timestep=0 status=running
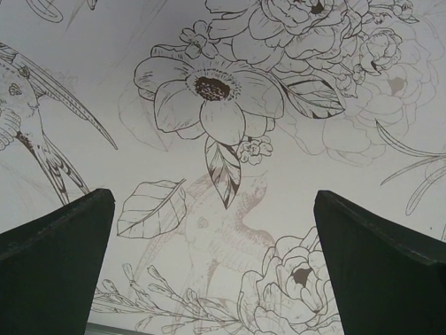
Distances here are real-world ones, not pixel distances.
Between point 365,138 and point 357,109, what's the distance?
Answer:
Around 0.9in.
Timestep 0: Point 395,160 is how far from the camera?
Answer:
Around 10.0in.
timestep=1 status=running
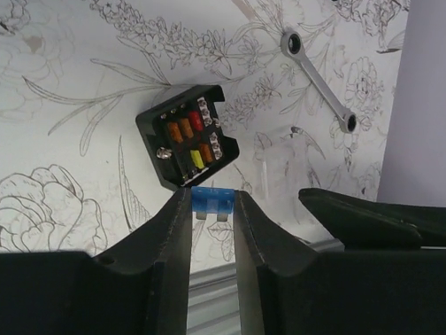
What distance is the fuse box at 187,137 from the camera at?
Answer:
Around 13.3in.
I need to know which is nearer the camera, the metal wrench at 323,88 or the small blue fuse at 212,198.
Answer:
The small blue fuse.
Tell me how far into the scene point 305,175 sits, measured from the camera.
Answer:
Around 21.1in.
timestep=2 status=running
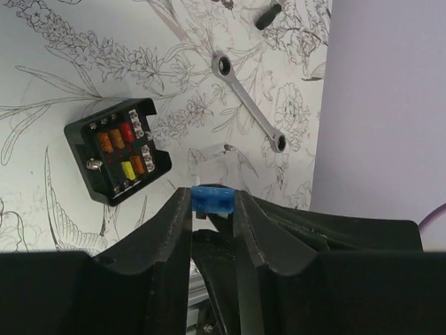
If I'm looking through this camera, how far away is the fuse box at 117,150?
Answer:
Around 13.4in.
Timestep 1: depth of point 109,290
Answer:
Around 1.8in.
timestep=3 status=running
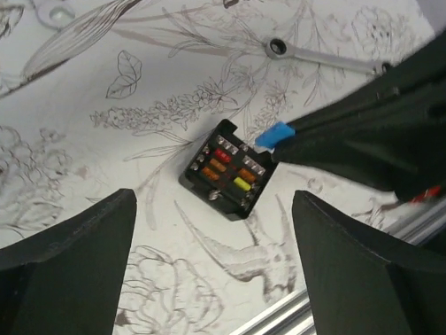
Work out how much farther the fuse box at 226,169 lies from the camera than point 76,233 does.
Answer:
Around 11.8in.
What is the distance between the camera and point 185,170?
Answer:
Around 15.1in.
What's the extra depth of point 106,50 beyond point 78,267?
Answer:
Around 12.4in.
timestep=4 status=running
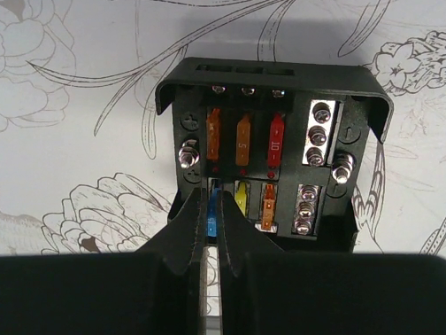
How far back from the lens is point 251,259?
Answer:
Around 1.4in.
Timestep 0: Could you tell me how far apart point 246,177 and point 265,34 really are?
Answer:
Around 3.8in.
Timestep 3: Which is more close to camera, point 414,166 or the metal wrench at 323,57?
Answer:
Point 414,166.
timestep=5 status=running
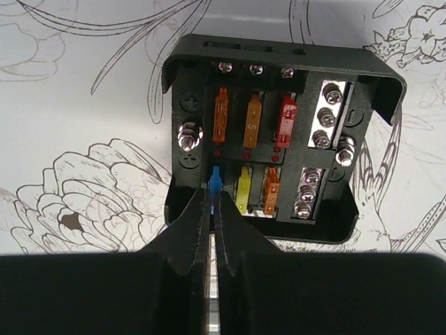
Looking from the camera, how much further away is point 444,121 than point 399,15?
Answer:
Around 1.0in.
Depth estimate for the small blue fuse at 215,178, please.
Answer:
Around 6.1in.
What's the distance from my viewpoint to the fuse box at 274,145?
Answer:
Around 5.9in.
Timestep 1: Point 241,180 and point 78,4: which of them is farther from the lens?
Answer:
Point 241,180.
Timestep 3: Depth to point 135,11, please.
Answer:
Around 16.9in.
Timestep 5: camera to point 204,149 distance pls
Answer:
Around 5.9in.
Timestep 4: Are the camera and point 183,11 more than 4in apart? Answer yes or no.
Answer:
Yes.
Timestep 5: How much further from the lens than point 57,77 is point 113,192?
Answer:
Around 1.5in.
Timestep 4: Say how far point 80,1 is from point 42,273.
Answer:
Around 6.0in.
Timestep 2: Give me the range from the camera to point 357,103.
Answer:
Around 29.7in.
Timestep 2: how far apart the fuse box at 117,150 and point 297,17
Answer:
Around 18.6in.
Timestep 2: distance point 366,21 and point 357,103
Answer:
Around 7.2in.
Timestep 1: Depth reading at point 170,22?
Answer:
Around 13.2in.
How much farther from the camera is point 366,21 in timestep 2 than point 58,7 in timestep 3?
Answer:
14.0in.
